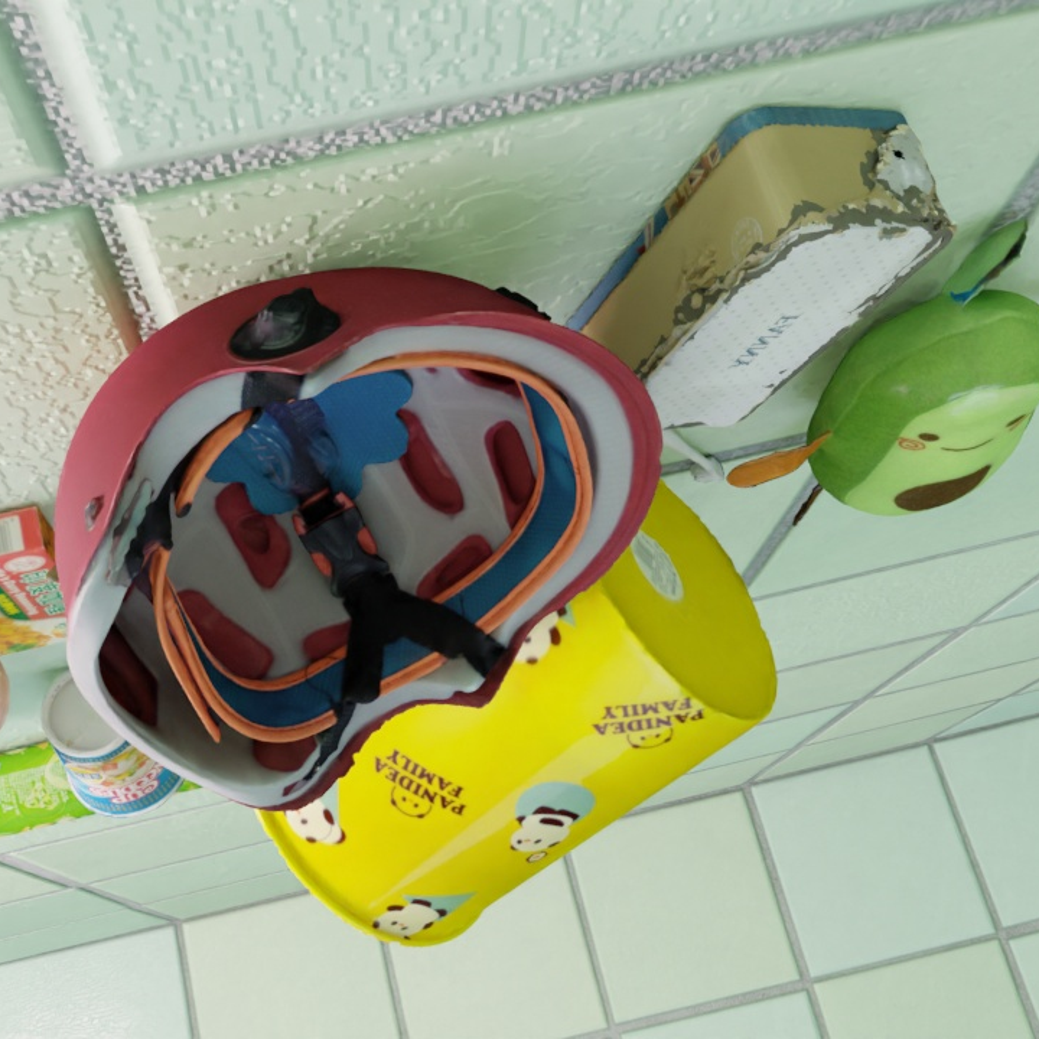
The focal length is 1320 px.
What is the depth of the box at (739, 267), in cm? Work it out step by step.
Edges: (619, 358), (902, 115)
Actual span ≈ 16.0 cm
Apparent span = √((902 − 619)² + (358 − 115)²) = 373 px
Distance from the camera = focal length × actual span / apparent span = 1320 × 16.0 / 373 = 56.6 cm
